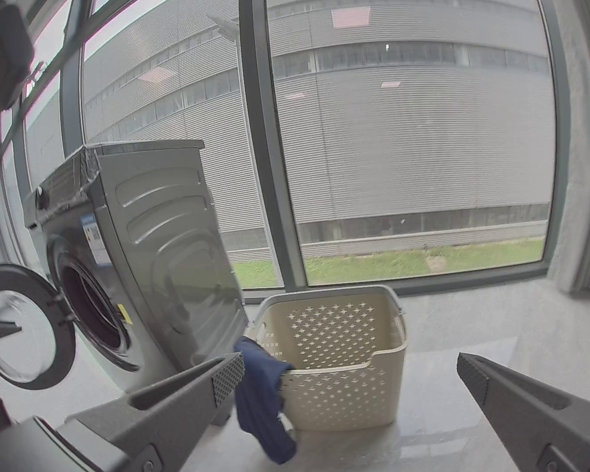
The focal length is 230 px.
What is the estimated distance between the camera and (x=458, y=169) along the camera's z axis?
863 millimetres

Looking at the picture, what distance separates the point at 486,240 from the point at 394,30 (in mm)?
1129

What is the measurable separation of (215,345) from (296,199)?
723mm

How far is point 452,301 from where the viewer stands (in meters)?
0.900

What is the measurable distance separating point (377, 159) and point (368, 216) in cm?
27.2

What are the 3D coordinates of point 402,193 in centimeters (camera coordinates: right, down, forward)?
(49.1, -20.3, 97.4)

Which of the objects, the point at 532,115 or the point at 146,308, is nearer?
the point at 146,308

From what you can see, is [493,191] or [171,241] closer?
[171,241]

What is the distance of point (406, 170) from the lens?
0.935 metres

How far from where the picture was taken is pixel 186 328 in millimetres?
572

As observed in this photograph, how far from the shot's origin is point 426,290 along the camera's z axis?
3.329 ft

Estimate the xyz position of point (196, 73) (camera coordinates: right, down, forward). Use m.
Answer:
(-0.516, -0.784, 0.970)

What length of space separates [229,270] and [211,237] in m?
0.143

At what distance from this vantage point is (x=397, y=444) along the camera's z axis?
432mm

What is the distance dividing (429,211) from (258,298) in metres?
1.013

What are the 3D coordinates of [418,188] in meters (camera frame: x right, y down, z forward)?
(0.561, -0.228, 0.947)

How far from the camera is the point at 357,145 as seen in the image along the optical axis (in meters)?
0.955

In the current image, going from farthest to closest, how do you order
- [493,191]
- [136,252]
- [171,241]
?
[493,191] → [171,241] → [136,252]

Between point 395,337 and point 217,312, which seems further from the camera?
point 217,312

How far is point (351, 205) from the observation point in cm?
105.4

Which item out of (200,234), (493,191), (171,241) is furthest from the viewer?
(493,191)

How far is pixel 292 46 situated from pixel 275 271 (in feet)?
3.614

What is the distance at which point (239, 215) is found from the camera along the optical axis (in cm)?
116.8
